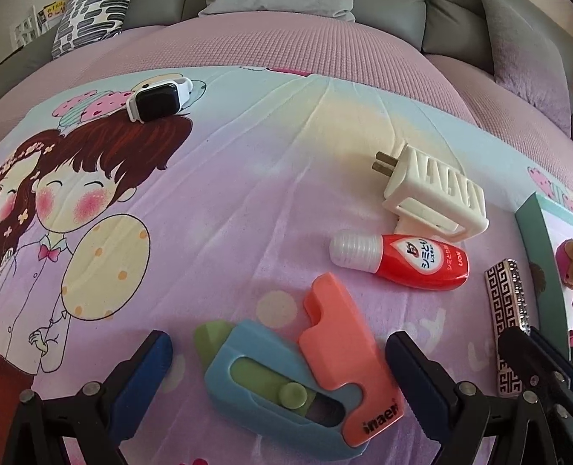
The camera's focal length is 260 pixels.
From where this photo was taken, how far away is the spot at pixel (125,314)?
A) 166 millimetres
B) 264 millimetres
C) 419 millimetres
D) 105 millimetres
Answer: D
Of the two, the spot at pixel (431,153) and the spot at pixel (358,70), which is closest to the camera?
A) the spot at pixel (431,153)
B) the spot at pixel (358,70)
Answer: A
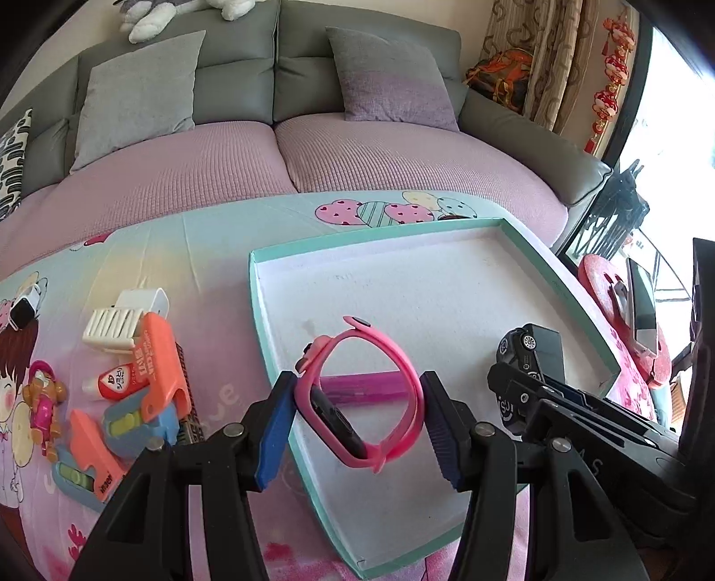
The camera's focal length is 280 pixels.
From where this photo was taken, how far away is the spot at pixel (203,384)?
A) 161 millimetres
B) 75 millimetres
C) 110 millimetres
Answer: A
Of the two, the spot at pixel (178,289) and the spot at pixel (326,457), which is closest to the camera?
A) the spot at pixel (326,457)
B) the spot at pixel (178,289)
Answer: A
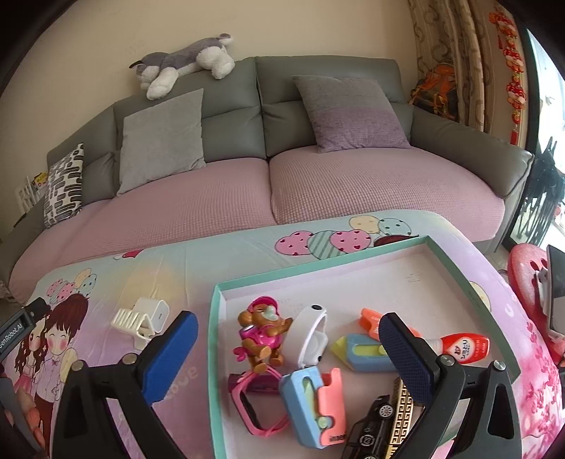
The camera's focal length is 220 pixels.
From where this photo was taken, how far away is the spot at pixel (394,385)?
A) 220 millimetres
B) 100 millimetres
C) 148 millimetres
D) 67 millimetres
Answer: C
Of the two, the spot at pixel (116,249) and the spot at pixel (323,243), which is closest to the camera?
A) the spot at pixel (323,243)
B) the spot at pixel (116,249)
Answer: A
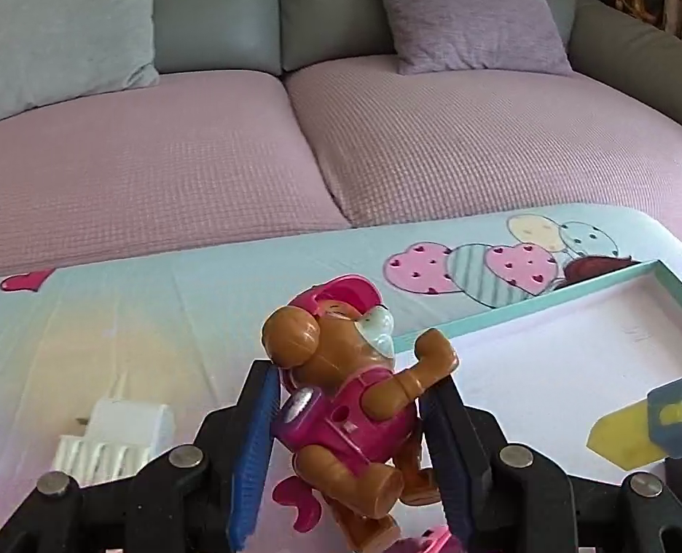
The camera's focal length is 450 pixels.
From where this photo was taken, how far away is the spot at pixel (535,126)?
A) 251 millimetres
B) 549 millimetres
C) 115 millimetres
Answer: B
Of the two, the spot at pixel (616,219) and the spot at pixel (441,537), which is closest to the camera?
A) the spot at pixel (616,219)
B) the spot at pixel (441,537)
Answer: B
